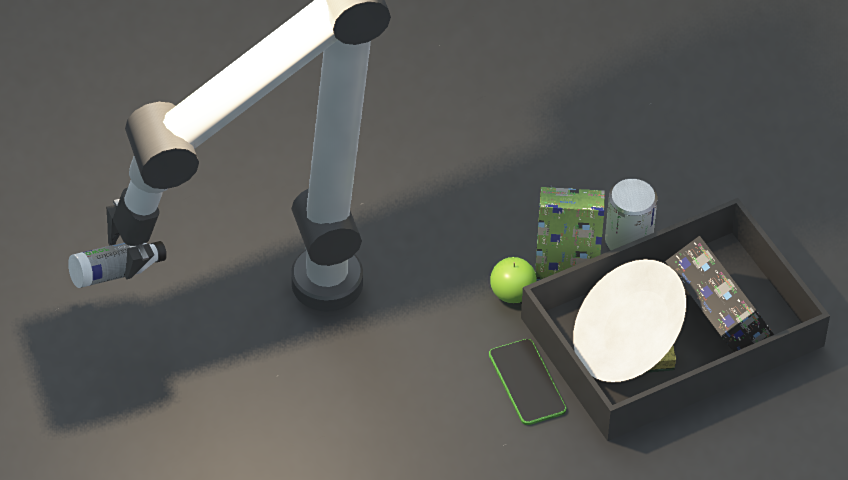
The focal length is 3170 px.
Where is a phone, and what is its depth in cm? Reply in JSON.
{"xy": [527, 381], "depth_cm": 472.9}
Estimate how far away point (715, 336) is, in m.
4.795
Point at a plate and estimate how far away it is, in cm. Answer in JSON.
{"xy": [629, 320], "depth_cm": 476.0}
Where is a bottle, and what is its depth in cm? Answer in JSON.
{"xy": [107, 263], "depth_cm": 461.8}
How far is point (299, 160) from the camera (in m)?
5.009
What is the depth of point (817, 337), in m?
4.760
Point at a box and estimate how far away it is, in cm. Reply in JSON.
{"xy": [718, 296], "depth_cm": 470.9}
